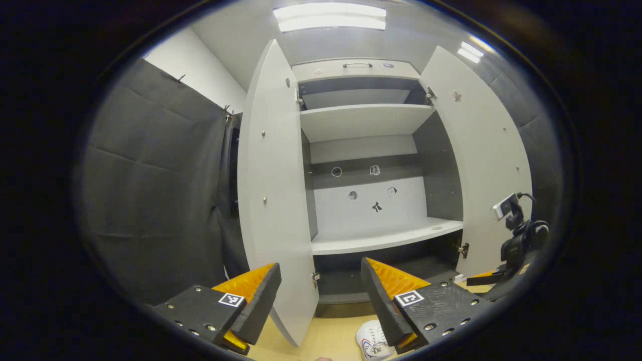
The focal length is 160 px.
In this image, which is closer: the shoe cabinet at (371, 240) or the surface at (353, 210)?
the shoe cabinet at (371, 240)
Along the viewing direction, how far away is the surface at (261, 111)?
20.6 centimeters
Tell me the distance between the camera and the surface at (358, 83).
57.5 centimeters
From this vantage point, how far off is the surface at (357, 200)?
63.0 centimeters
